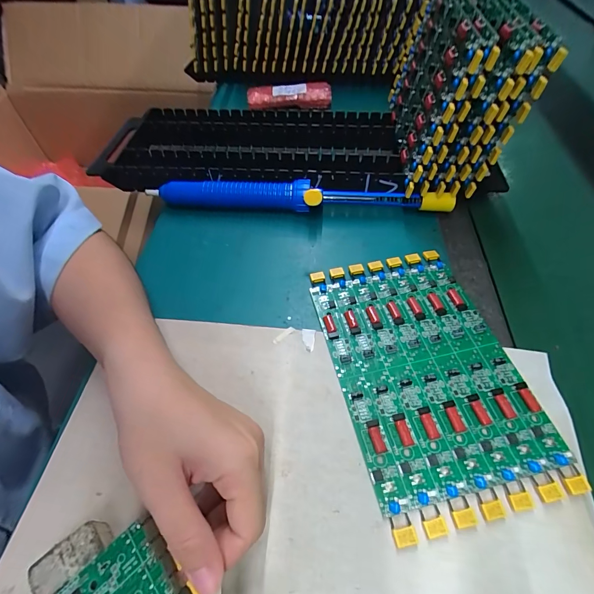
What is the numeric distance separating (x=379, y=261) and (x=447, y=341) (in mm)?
94

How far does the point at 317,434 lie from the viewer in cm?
23.5

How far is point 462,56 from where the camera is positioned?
10.80 inches

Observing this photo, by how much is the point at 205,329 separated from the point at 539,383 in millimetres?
264

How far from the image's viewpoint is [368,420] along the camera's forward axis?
238mm

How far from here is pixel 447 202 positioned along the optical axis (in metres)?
0.347

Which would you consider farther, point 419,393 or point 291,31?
point 291,31

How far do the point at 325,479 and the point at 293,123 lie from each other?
15.49 inches

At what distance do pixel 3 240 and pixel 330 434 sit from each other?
0.255 m

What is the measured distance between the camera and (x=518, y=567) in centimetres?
19.3

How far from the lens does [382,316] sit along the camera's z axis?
0.288 meters

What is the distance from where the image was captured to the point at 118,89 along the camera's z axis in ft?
2.438

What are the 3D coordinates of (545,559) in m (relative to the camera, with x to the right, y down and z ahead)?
(0.141, 0.149, 0.194)

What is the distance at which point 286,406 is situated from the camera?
247 millimetres

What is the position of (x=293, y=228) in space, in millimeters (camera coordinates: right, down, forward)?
(-3, -72, 359)

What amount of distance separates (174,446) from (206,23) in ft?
1.816

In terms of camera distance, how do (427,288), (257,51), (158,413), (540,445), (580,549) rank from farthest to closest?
(257,51) > (427,288) > (540,445) > (580,549) > (158,413)

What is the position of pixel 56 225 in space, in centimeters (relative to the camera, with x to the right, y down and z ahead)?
(-18.7, -5.6, 26.5)

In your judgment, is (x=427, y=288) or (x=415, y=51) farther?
(x=415, y=51)

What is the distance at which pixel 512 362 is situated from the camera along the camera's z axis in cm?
26.5

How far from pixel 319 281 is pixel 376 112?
10.63 inches

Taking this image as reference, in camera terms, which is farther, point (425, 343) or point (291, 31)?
point (291, 31)

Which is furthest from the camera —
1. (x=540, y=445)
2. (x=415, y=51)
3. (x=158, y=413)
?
(x=415, y=51)
